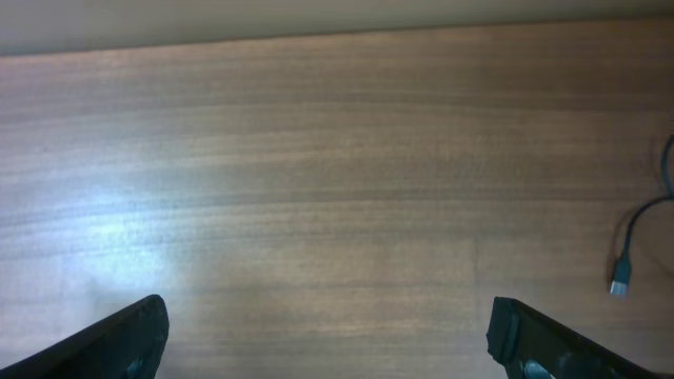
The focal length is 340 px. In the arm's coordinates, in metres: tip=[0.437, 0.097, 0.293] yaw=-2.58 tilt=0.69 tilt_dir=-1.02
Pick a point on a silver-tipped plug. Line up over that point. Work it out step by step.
Silver-tipped plug: pixel (620, 278)
Where the gripper would land: (333, 288)
Gap right in the image: about 0.322 m
Gap up in the image: about 0.010 m
Image right, in the arm's axes = (cos(yaw), sin(yaw)) = (cos(-2.58), sin(-2.58)) = (-0.846, -0.533)
Image up, in the arm's axes = (-sin(yaw), cos(yaw)) = (0.533, -0.846)
Move = gap right * image right + gap up * image up = 0.322 * (-0.846, -0.533) + 0.010 * (0.533, -0.846) = (-0.267, -0.180) m
Goal = tip + move = (0.437, 0.097) + (-0.267, -0.180) = (0.170, -0.083) m
Length of the move = sqrt((-0.267)^2 + (-0.180)^2) = 0.322 m
Lined up before moving (within 0.02 m)? 0.322 >= 0.02, so no
